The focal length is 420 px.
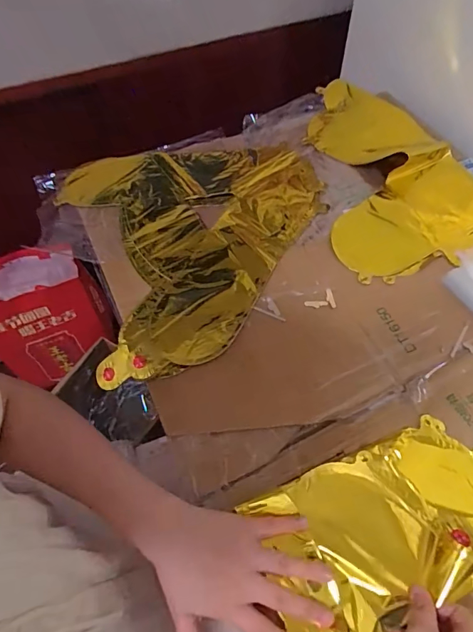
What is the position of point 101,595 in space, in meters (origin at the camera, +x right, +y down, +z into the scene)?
(-0.112, 0.232, 0.349)

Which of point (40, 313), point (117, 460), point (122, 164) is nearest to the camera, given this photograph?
point (117, 460)

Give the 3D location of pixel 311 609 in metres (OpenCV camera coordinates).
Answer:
(0.062, 0.241, 0.345)

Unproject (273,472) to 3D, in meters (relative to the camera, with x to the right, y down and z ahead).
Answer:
(0.036, 0.153, 0.410)

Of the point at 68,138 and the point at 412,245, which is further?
the point at 68,138

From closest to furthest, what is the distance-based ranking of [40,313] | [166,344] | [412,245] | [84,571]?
[84,571] → [166,344] → [412,245] → [40,313]

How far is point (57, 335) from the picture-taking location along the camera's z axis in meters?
1.112

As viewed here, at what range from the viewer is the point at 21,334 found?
107.3 cm

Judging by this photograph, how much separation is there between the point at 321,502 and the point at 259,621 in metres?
0.107

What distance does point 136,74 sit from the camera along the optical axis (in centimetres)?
92.8

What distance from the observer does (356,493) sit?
1.258ft

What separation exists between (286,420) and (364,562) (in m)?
0.141

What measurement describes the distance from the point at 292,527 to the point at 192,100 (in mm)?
992

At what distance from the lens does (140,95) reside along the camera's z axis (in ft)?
3.349

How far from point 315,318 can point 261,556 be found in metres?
0.256

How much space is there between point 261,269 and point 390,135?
32.2 centimetres

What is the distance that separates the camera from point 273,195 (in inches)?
23.92

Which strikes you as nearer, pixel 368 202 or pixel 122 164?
pixel 368 202

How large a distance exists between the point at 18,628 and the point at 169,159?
0.584m

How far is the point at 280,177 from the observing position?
62.7cm

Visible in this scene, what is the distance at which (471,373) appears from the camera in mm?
458

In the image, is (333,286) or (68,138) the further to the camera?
(68,138)

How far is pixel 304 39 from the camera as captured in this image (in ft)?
3.009
